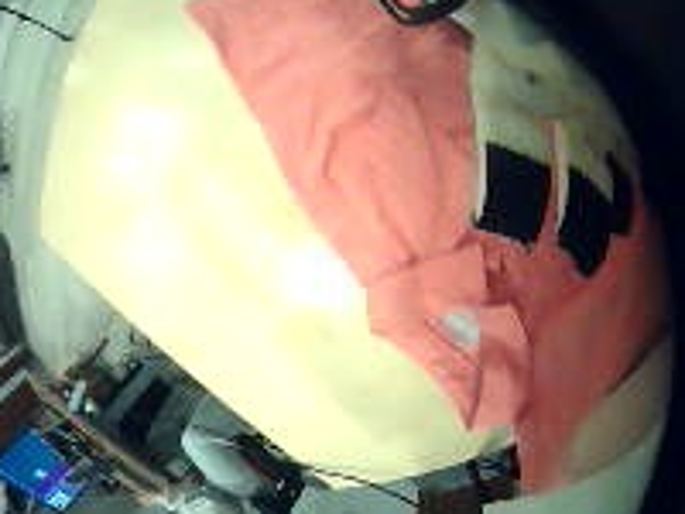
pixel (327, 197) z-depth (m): 0.22
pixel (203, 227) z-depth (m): 0.24
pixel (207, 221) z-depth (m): 0.24
